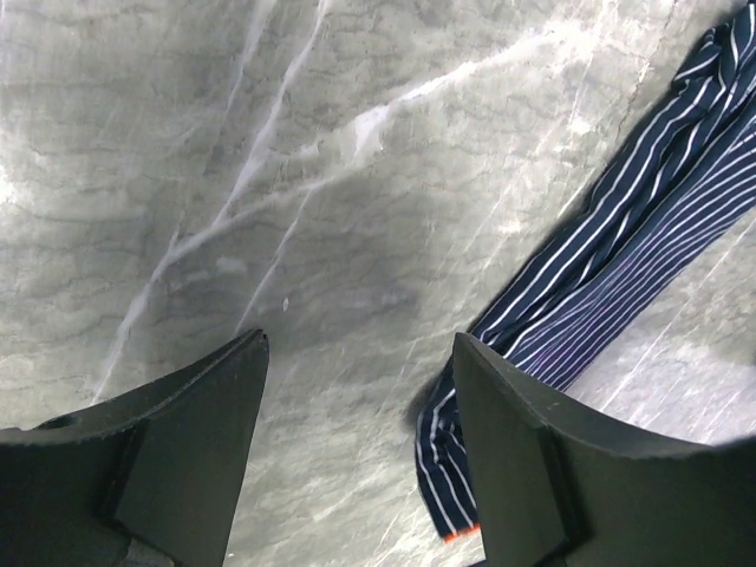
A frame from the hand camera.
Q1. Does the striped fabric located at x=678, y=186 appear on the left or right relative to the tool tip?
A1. Looks like right.

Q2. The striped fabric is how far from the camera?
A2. About 20.8 centimetres from the camera.

